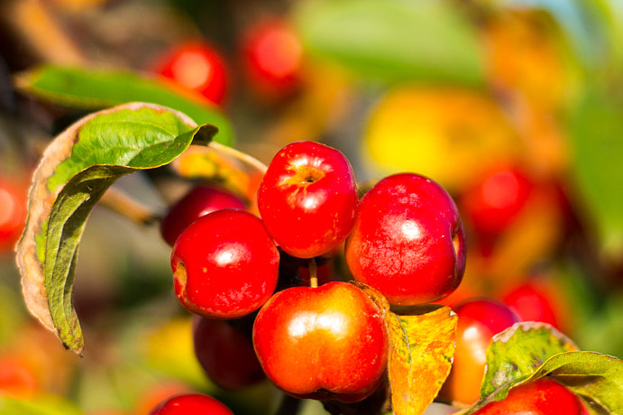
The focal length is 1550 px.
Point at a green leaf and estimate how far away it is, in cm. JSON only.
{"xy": [78, 197], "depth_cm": 16.7}
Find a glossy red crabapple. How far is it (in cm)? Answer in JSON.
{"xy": [323, 341], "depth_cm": 16.4}
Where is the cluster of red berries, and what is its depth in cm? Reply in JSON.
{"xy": [291, 291], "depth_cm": 17.0}
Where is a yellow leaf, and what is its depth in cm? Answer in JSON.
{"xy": [418, 361], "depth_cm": 16.7}
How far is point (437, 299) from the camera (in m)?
0.175
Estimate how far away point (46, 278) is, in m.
0.163
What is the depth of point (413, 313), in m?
0.176
